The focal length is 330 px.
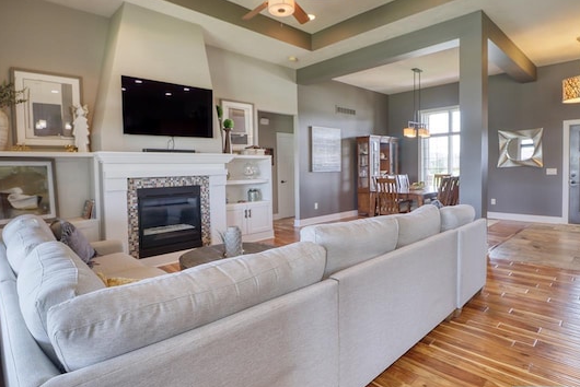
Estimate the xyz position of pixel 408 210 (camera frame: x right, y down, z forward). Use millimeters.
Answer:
(2364, 331, 6674)

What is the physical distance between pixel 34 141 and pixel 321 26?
12.8 ft

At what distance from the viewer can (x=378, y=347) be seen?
1.72m

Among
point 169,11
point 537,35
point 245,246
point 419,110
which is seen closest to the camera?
point 245,246

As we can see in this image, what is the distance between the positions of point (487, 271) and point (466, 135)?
1.57 meters

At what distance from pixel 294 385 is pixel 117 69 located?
3711mm

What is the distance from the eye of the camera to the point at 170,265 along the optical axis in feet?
13.2

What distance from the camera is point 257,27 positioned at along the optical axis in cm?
440

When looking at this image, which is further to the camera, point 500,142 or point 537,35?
point 500,142

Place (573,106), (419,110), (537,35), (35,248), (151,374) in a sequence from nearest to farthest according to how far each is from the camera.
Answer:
(151,374) < (35,248) < (537,35) < (573,106) < (419,110)

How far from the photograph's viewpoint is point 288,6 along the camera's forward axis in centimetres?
303

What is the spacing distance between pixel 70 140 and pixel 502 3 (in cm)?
507

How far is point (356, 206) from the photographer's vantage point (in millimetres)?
7836

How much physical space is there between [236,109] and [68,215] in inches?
108

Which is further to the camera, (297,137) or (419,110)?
(419,110)

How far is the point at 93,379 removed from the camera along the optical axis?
782 millimetres

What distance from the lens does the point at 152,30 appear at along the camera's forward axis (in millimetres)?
3838

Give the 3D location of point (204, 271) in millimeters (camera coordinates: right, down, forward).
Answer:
(-290, 263, 1128)

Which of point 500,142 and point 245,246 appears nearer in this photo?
point 245,246

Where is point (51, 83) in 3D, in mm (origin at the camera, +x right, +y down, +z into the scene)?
(-2595, -1202, 3591)

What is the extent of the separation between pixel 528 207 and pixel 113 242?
7.34 m

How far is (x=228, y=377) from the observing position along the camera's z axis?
1.05 meters

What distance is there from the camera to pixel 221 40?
4.70 metres
